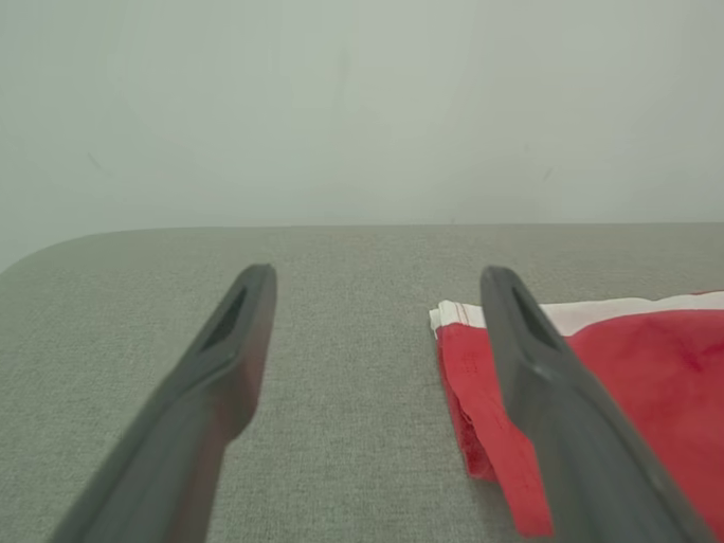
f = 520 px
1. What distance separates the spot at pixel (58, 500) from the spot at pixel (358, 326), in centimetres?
~19.1 centimetres
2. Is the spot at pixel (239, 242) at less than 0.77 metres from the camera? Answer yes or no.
Yes
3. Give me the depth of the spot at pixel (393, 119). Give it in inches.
Maybe 25.3 inches.
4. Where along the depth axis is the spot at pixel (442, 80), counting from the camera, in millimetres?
The camera is 624 millimetres from the spot at pixel (442, 80).
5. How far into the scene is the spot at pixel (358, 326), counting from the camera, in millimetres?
It's 345 millimetres away.
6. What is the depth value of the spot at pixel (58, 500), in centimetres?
Looks like 24.1 centimetres.
